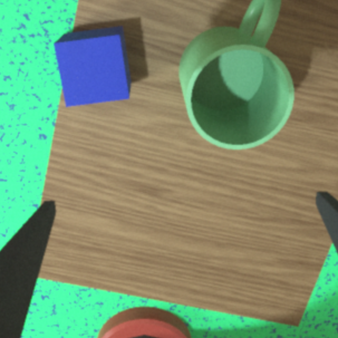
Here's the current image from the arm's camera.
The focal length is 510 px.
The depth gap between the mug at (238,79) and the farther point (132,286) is 0.076 m.
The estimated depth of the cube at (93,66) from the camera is 0.341 m.
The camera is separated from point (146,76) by 0.389 m.
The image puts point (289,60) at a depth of 0.388 m.
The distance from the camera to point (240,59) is 0.383 m.
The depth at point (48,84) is 0.389 m.
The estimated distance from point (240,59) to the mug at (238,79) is 0.016 m.
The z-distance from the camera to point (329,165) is 0.425 m.
